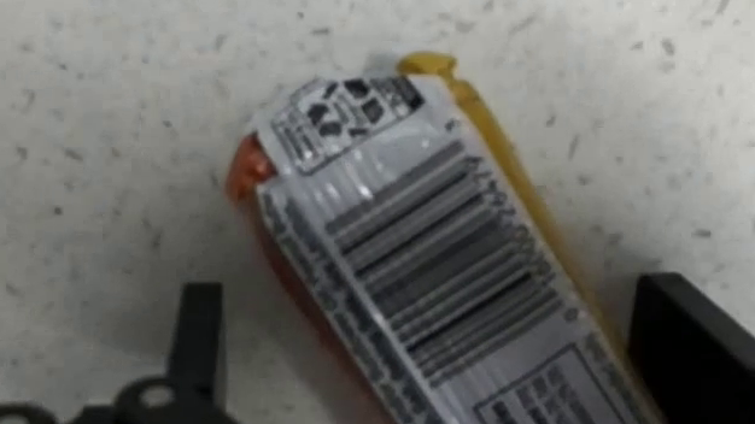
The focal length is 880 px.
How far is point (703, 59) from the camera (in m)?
0.153
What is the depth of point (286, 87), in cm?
15.8
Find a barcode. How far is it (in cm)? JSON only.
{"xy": [452, 271], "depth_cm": 14.9}
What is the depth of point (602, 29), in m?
0.153
